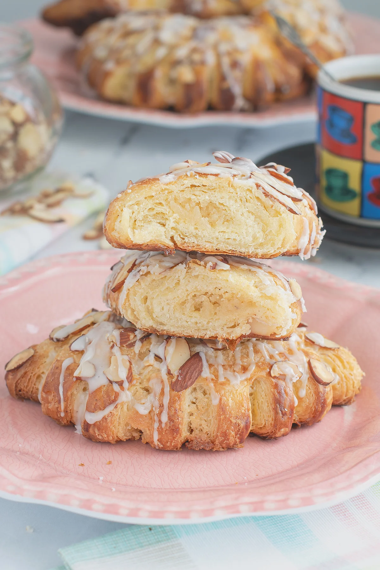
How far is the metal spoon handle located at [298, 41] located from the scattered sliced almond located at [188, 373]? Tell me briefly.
Around 29.9 cm, point to point.
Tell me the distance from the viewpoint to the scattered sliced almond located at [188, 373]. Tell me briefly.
Somewhere near 43.4 cm.
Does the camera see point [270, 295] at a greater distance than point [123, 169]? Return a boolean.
False
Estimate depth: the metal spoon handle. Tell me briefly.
Roughly 65.8 cm.
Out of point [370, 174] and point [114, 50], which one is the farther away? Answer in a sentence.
Point [114, 50] is further away.
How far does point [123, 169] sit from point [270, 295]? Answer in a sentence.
That's roughly 34.0 cm.
